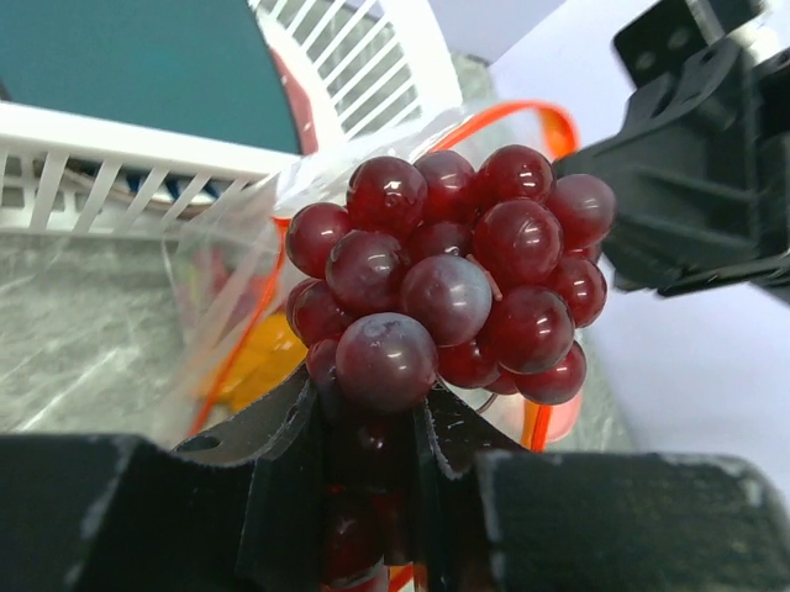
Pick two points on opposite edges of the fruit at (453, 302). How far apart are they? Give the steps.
Real span ≈ 2.0 cm
Endpoints: (415, 265), (480, 327)
Span in the image = √((480 - 415)² + (327 - 265)²) = 90 px
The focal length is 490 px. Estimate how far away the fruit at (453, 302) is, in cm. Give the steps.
Distance = focal length · real span / span in the image = 490 · 2.0 / 90 = 10.9 cm
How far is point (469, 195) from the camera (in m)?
0.13
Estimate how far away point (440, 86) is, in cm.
40.7
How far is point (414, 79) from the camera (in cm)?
42.3
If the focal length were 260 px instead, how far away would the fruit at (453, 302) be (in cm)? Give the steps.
Distance = focal length · real span / span in the image = 260 · 2.0 / 90 = 5.8 cm
